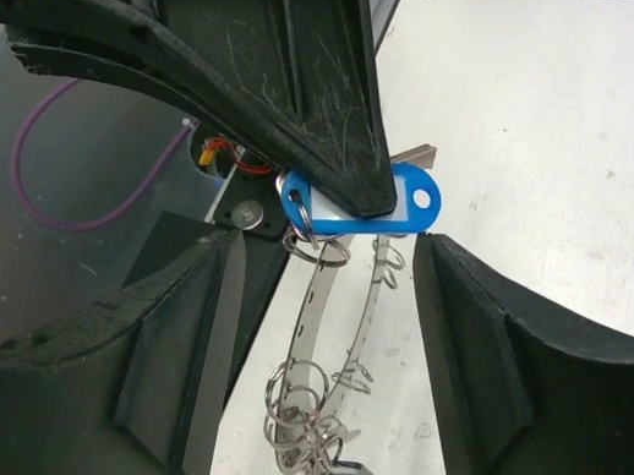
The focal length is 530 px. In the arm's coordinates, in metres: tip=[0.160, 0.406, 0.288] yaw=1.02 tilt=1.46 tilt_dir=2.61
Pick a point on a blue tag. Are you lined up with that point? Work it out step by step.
Blue tag: pixel (411, 218)
Spot straight below the gripper: (390, 420)
Offset right in the image ≈ 0.025 m
Offset up in the image ≈ 0.012 m
Image right, in the arm's axes = (cos(yaw), sin(yaw)) = (cos(1.02), sin(1.02)) = (0.523, 0.852)
Image up, in the arm's axes = (-sin(yaw), cos(yaw)) = (-0.852, 0.523)
Move = offset right · image right + offset up · image up = 0.025 · (0.523, 0.852) + 0.012 · (-0.852, 0.523) = (0.003, 0.028) m
Goal = tip + move = (0.160, 0.406) + (0.003, 0.028) = (0.163, 0.434) m
Distance to move = √(0.003² + 0.028²) = 0.028 m
Lined up (within 0.02 m)? 0.028 ≥ 0.02, so no
